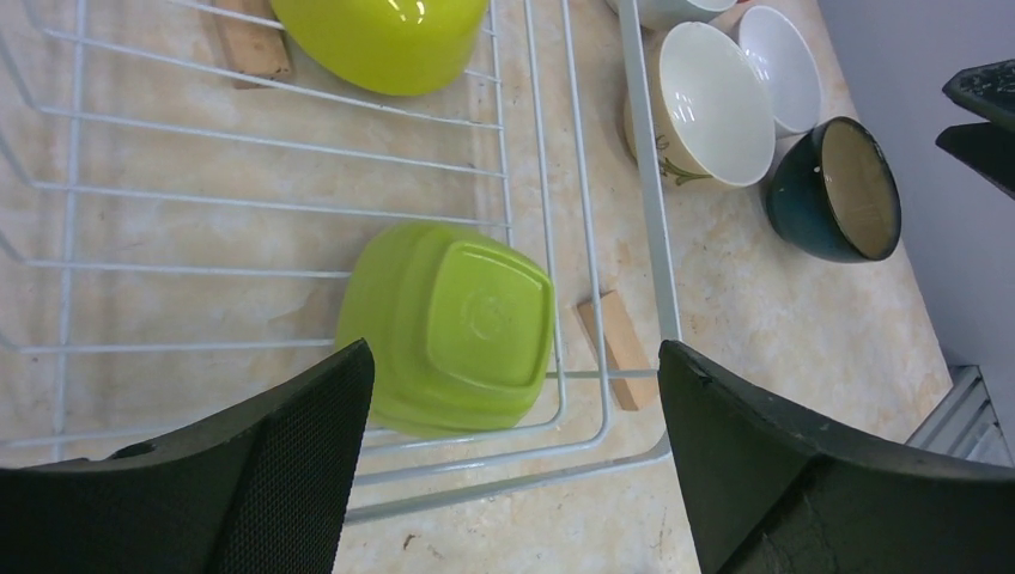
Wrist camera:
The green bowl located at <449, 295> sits 210 mm from the camera.
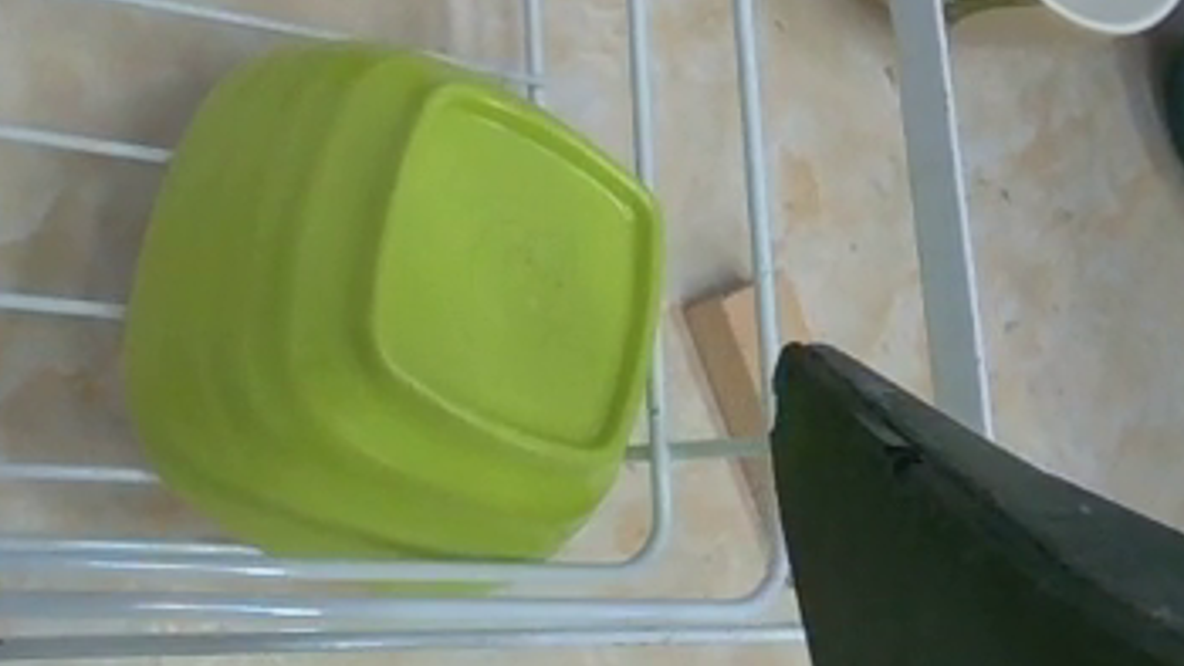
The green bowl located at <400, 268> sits 243 mm from the camera.
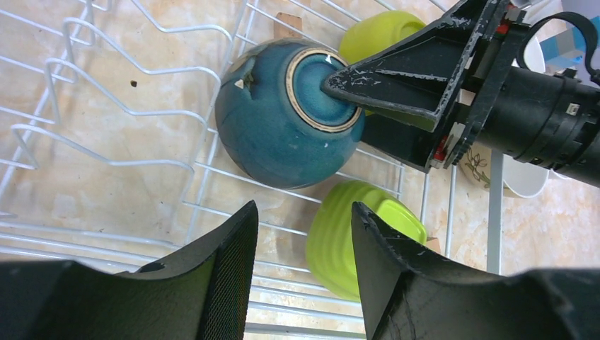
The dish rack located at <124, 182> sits 228 mm from the camera.
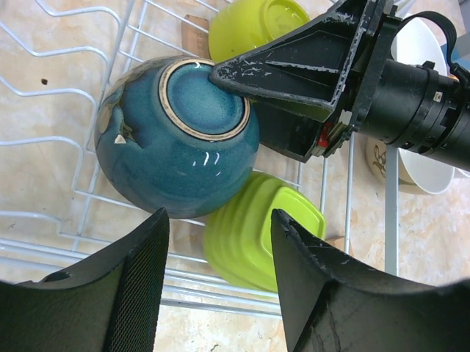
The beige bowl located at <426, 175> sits 393 mm from the camera.
